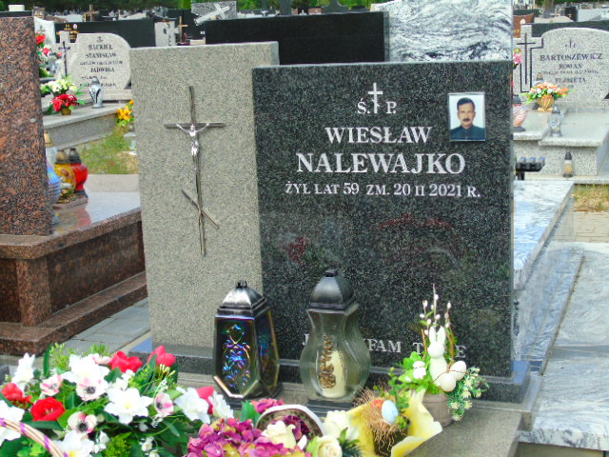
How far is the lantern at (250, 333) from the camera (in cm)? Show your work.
Edge pixels: (245, 281), (244, 399)
True span ≈ 30.0 cm
Span in pixels = √((245 - 244)² + (399 - 281)²) = 118 px
Focal length ≈ 950 px
Distance = focal length × true span / span in pixels = 950 × 30.0 / 118 = 241.5 cm
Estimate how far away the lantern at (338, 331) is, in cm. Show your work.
Edge pixels: (333, 269), (333, 410)
True span ≈ 34.5 cm
Span in pixels = 410 - 269 = 141 px
Distance = focal length × true span / span in pixels = 950 × 34.5 / 141 = 232.4 cm
